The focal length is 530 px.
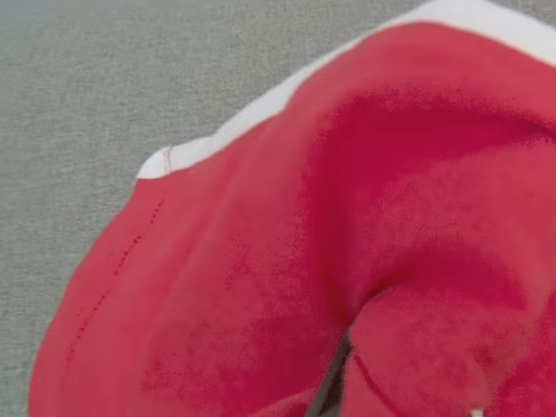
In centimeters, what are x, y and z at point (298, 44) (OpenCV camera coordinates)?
(1.1, -7.8, 26.5)

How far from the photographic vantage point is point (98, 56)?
11.14 inches

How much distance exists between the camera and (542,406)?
150mm

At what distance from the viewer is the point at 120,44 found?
0.284m

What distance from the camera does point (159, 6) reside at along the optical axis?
29.4cm

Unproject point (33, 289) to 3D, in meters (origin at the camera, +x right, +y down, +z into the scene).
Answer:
(-0.095, 0.033, 0.232)

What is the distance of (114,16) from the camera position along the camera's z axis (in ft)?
0.972

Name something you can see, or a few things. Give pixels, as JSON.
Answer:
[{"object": "garment", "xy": [226, 345]}]

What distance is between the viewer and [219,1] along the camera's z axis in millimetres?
288

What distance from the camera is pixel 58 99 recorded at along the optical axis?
0.895 feet

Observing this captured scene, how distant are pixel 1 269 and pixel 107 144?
0.067 meters

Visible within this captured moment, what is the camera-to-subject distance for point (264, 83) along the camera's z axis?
0.847ft
